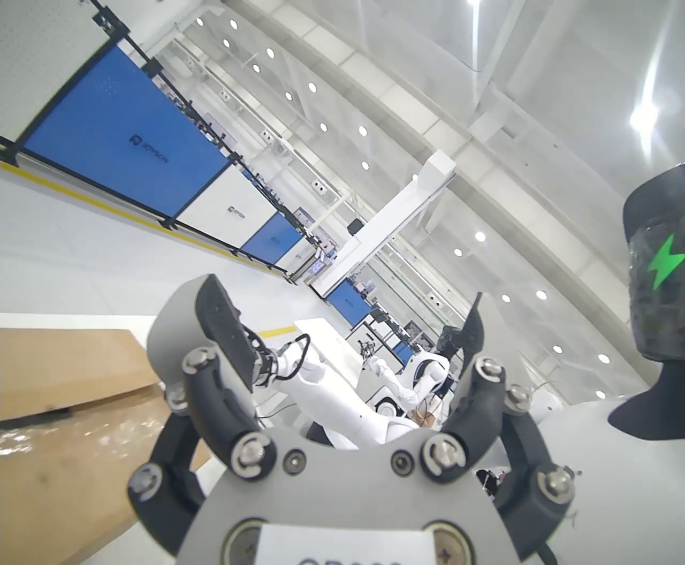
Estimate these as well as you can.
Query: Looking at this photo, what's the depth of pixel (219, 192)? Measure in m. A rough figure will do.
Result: 3.0
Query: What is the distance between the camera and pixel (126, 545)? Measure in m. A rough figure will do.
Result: 0.3
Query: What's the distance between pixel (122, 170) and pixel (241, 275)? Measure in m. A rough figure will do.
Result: 2.0
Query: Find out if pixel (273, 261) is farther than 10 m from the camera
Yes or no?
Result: No.
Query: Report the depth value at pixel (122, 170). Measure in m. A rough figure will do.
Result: 2.1
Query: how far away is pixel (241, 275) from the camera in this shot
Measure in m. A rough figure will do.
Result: 3.8
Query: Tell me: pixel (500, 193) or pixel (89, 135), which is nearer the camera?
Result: pixel (89, 135)
